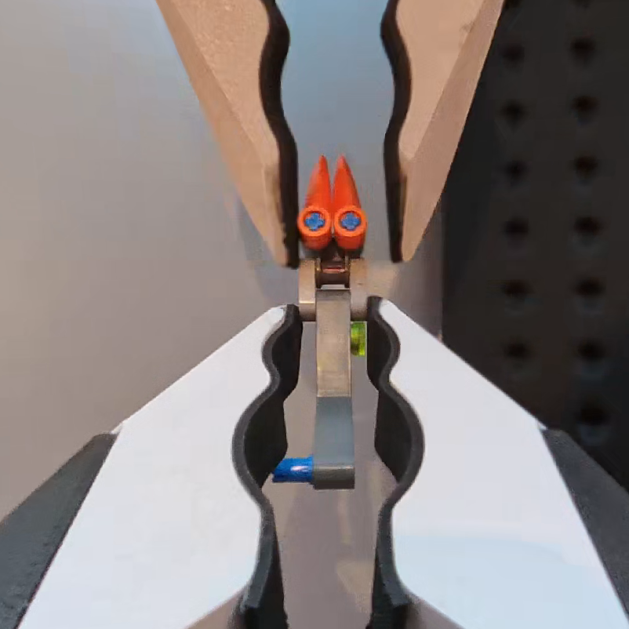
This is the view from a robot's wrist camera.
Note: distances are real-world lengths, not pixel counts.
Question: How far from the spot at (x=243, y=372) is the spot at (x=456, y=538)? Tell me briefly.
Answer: It's about 5 cm.

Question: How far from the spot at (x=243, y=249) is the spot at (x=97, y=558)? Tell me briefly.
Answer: It's about 20 cm.

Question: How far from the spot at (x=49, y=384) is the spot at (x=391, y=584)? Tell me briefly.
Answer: It's about 23 cm.

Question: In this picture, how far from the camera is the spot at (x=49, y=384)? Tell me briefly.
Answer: 27 cm or so.

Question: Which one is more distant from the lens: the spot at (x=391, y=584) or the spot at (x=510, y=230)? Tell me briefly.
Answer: Looks like the spot at (x=510, y=230).

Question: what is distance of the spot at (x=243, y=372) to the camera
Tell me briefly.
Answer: Around 11 cm.

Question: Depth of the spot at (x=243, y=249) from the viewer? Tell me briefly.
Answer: The depth is 26 cm.

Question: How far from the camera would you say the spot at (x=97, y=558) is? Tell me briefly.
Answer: That's 7 cm.

